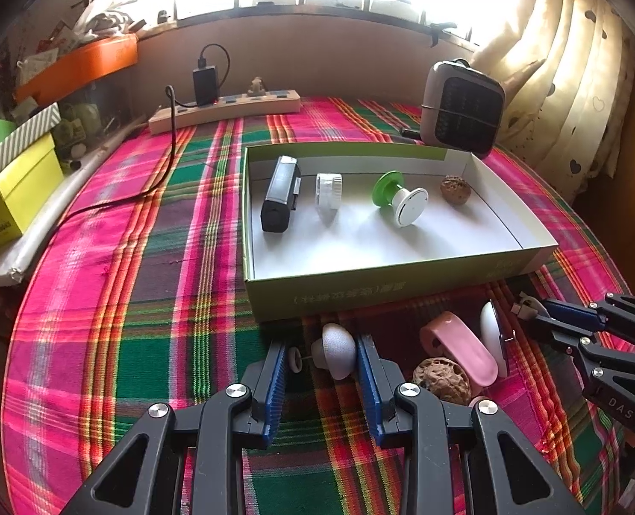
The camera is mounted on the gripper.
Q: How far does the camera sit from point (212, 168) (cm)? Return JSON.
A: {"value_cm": 24.7}
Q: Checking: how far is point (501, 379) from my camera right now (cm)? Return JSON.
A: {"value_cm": 11.7}
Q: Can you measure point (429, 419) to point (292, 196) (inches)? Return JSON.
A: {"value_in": 6.2}
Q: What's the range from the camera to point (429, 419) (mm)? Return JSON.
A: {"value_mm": 58}
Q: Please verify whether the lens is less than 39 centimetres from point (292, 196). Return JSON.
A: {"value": true}
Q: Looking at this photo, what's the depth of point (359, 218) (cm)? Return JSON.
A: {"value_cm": 19.9}
